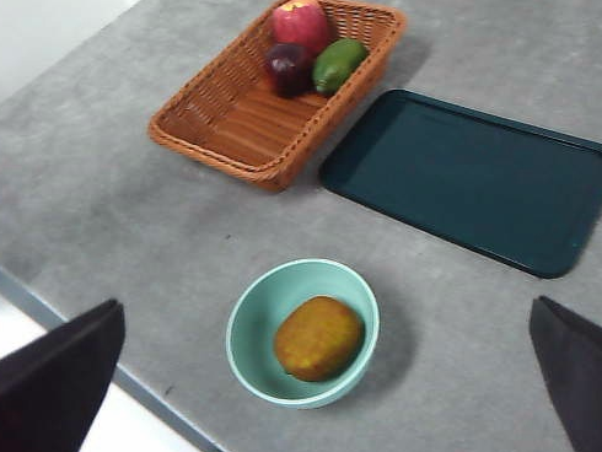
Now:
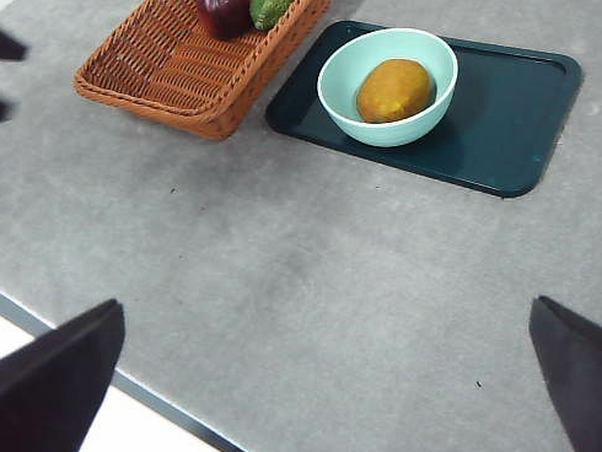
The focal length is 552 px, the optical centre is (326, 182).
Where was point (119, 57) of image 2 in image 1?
[190, 106]
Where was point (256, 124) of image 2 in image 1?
[308, 181]
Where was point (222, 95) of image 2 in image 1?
[284, 155]
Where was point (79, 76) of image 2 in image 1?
[153, 123]
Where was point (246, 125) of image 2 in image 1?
[299, 181]
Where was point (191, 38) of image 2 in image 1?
[254, 93]
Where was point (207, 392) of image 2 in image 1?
[249, 435]
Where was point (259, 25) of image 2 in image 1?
[320, 88]
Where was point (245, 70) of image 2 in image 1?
[306, 133]
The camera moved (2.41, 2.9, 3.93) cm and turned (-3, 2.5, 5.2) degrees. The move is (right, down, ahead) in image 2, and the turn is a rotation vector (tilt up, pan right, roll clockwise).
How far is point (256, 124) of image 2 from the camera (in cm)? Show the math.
In image 1: (308, 181)
Lens distortion: small
Corrected for the turn = (308, 181) rotated by (3, -2.5, -5.2) degrees = (282, 155)
Shift in y = 155 - 124 = 31 px
Pixels from centre = 155 - 182 = -27 px
Depth = (focal length × move down - pixels from centre × move ahead) / shift = (552 × 2.9 - (-27) × 3.93) / 31 = (1600.8 - (-106.11)) / 31 = 1706.91 / 31 = 55.1 cm
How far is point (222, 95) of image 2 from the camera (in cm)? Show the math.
In image 1: (284, 155)
Lens distortion: small
Corrected for the turn = (284, 155) rotated by (3, -2.5, -5.2) degrees = (256, 131)
Shift in y = 131 - 95 = 36 px
Pixels from centre = 131 - 182 = -51 px
Depth = (focal length × move down - pixels from centre × move ahead) / shift = (552 × 2.9 - (-51) × 3.93) / 36 = (1600.8 - (-200.43)) / 36 = 1801.23 / 36 = 50.0 cm
